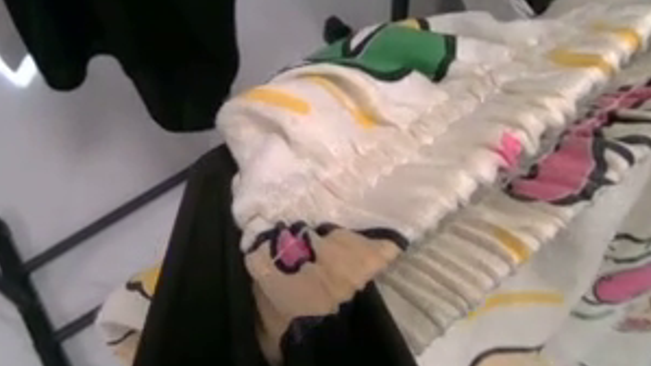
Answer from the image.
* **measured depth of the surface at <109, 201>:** 1.16 meters.
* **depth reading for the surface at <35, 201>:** 1.16 meters.
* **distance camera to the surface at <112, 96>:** 1.28 meters.
